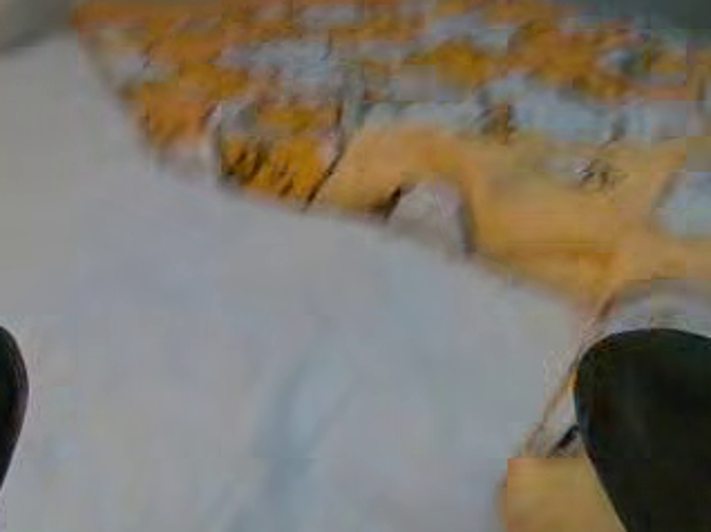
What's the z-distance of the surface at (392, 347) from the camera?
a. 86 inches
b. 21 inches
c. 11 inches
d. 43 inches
b

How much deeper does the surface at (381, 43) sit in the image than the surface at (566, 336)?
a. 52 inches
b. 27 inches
b

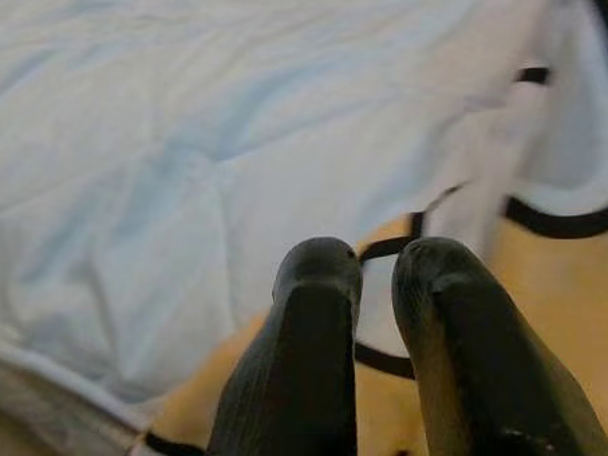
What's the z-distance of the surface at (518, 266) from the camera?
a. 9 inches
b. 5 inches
b

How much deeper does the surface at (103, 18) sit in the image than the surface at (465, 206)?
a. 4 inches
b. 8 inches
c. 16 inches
b

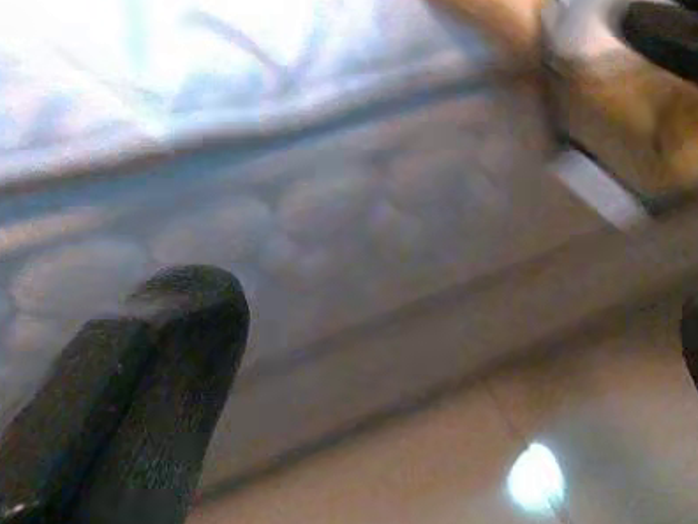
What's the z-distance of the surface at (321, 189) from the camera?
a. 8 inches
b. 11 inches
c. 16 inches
c

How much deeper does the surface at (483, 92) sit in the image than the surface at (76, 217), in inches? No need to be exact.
2 inches

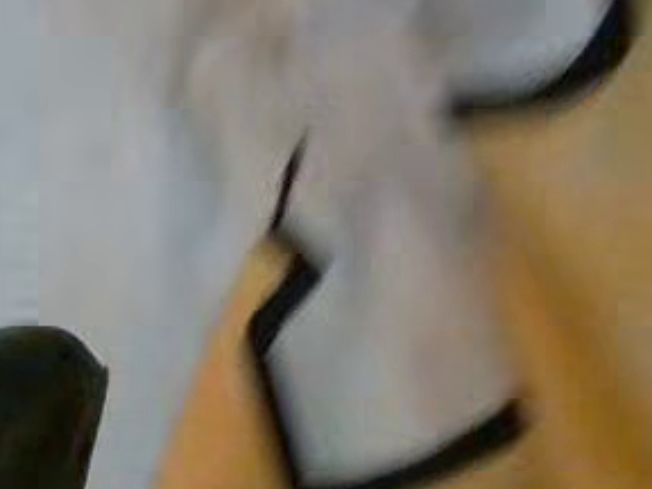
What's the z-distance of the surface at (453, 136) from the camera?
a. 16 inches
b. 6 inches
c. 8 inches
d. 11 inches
b

